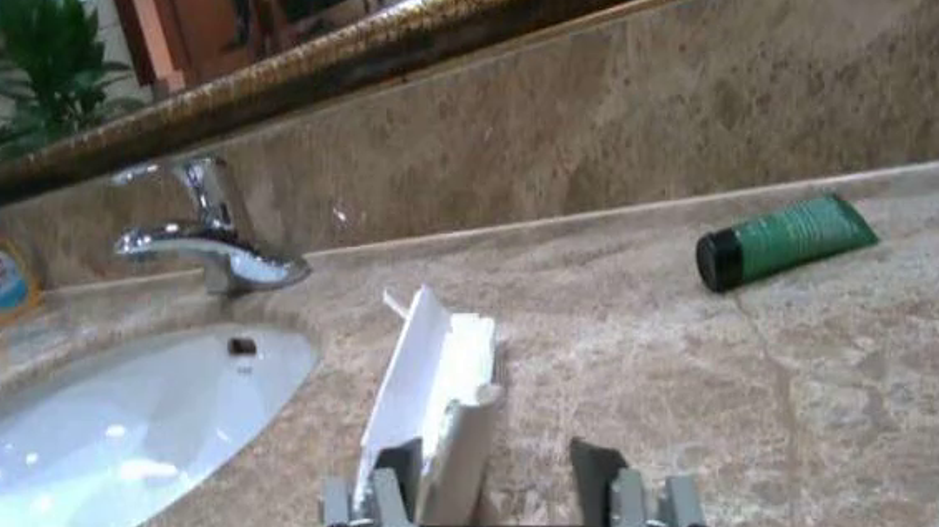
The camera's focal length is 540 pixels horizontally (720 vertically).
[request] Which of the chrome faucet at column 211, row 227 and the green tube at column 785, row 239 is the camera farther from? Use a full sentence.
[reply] Ranking the chrome faucet at column 211, row 227 and the green tube at column 785, row 239 by depth, the farther comes out as the chrome faucet.
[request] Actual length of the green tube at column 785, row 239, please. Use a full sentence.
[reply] Physically, the green tube at column 785, row 239 is about 98 mm in length.
